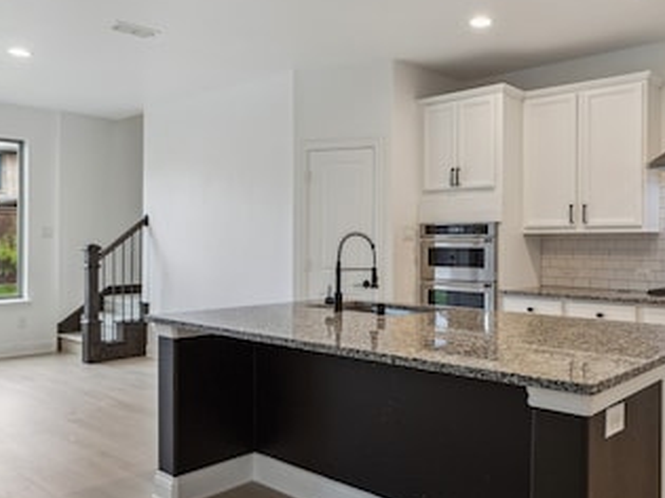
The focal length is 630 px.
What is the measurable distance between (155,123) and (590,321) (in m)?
5.91

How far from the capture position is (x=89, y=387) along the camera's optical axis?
6000mm

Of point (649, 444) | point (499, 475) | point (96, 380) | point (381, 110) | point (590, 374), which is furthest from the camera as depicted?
point (96, 380)

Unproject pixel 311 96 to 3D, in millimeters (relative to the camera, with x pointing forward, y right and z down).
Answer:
(5607, -145, -1333)

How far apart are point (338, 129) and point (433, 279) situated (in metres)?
1.50

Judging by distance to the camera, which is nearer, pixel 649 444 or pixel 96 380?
pixel 649 444

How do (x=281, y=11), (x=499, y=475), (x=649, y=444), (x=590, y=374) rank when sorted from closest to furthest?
(x=590, y=374) → (x=649, y=444) → (x=499, y=475) → (x=281, y=11)

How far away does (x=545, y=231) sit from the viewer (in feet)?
15.3

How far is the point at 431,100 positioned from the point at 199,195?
9.28ft

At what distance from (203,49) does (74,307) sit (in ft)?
13.9

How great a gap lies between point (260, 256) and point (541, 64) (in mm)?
3052

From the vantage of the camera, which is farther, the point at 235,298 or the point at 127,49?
the point at 235,298

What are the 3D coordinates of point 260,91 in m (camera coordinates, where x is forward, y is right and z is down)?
(6.12, -0.62, -1.48)

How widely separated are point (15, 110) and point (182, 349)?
5625mm

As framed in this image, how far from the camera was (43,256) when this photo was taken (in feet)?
26.3

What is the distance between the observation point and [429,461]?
2.62m

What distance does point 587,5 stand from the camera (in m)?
3.72

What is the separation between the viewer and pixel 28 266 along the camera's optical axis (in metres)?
7.88

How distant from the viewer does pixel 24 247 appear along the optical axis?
7.89m

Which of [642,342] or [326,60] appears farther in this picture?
[326,60]

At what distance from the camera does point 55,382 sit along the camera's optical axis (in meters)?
6.23

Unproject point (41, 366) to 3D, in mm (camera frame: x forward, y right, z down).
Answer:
(7082, -2899, 1199)

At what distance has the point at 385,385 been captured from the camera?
9.24ft
